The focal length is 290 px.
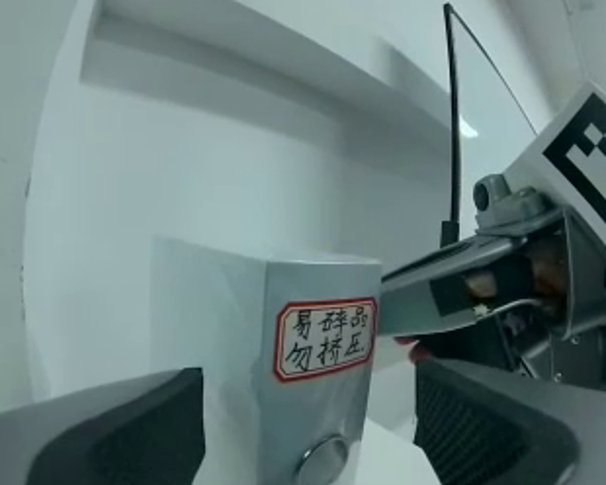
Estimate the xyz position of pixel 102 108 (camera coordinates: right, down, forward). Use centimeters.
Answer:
(-36.0, -23.6, 43.7)

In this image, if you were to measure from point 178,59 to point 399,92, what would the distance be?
53.9cm

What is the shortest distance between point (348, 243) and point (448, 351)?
2.180 feet

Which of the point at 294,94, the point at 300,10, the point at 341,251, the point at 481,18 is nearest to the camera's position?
the point at 300,10

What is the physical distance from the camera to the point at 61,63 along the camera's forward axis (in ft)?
0.89

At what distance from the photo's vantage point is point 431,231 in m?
1.12

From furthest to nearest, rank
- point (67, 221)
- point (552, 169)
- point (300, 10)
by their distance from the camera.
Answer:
point (300, 10) → point (67, 221) → point (552, 169)

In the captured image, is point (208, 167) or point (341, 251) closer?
point (208, 167)

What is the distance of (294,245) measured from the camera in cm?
71.4

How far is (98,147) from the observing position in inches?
17.39

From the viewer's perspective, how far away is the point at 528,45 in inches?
77.90

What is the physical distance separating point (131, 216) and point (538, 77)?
11.433 ft

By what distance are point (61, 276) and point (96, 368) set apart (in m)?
0.18

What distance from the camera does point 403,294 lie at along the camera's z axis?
0.15m

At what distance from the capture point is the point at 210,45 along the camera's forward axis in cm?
54.3

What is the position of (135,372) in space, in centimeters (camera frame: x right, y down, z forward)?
(-31.7, 25.1, 49.7)

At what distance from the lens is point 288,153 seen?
688 millimetres

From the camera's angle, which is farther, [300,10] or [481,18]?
[481,18]

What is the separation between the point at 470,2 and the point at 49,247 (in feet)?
6.22

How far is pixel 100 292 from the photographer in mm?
460

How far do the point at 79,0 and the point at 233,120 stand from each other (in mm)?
374

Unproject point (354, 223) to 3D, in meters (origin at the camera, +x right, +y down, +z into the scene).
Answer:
(0.150, -0.054, 0.842)
